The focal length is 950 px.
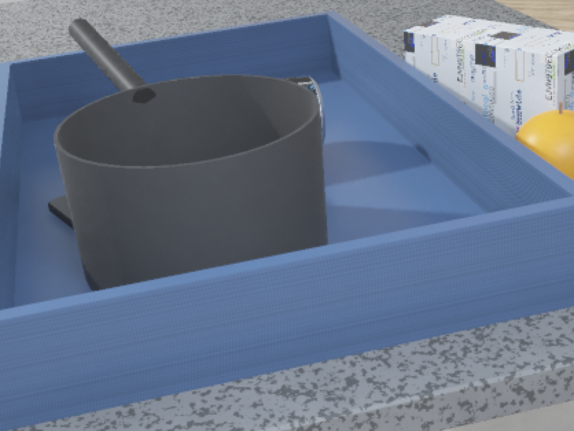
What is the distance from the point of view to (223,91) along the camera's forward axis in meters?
0.800

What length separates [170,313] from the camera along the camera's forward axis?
57.2cm

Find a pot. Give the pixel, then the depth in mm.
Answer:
(195, 198), 631 mm

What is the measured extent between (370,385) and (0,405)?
22.2 cm

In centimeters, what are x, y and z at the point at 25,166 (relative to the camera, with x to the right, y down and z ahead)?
(-26.9, -5.0, 96.7)

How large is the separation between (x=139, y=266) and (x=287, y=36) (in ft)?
1.783

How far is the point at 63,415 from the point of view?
0.582 meters

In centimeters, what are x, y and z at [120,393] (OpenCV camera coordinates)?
(-10.2, 10.8, 58.5)

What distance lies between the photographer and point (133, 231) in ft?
2.125

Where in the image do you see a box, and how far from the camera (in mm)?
[508, 67], 848 mm

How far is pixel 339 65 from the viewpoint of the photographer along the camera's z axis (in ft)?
3.679

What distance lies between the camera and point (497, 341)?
61.5 centimetres

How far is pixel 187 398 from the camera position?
58.9 centimetres

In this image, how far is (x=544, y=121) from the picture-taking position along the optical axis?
76.4 centimetres

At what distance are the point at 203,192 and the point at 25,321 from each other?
14.6cm

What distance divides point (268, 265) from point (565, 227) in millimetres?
195
